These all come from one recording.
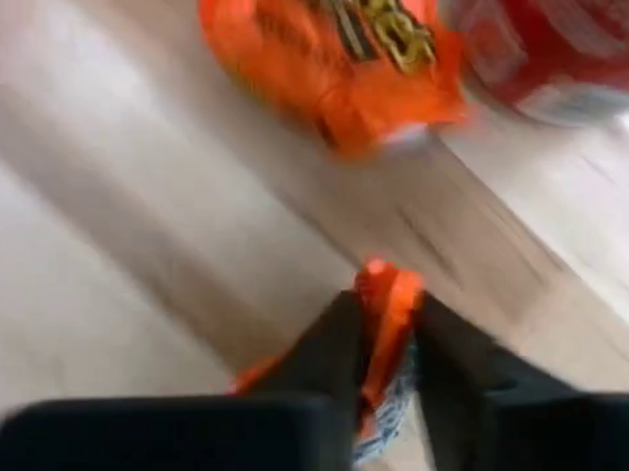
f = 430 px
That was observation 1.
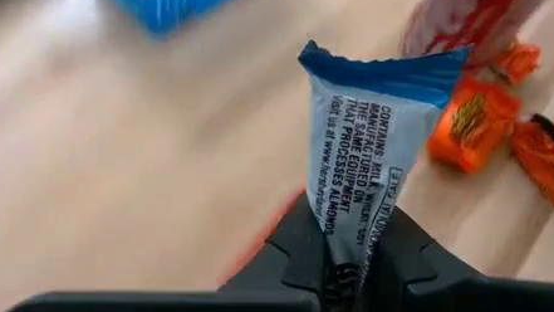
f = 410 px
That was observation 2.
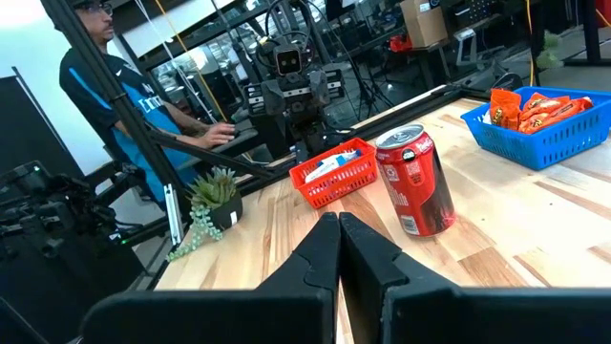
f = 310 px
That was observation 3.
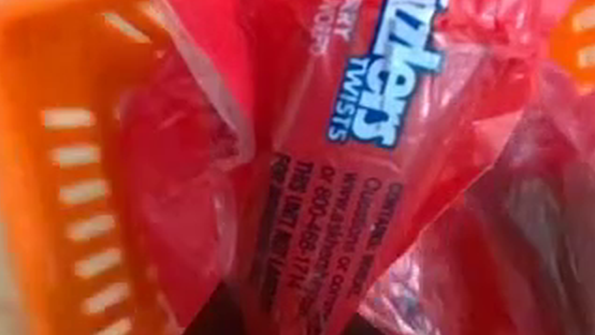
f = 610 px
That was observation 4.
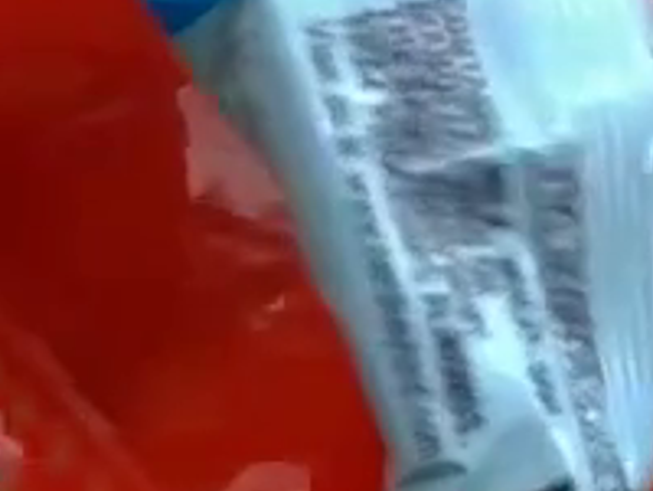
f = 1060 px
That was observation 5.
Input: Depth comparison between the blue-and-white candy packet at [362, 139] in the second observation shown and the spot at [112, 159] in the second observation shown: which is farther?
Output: The spot at [112, 159] in the second observation shown
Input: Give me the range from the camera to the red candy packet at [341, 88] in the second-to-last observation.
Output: 6.3 centimetres
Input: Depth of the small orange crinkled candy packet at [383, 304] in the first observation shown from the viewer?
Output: 9.3 centimetres
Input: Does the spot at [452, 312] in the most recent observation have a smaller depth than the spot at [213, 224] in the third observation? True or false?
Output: True
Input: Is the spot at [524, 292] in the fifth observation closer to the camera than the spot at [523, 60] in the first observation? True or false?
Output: True
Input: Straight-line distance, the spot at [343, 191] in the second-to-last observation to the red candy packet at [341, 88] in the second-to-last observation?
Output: 1.1 centimetres
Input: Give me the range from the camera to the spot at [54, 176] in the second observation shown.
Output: 26.5 centimetres
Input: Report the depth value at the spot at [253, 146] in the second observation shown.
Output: 28.2 centimetres
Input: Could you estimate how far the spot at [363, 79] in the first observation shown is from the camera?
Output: 9.4 centimetres
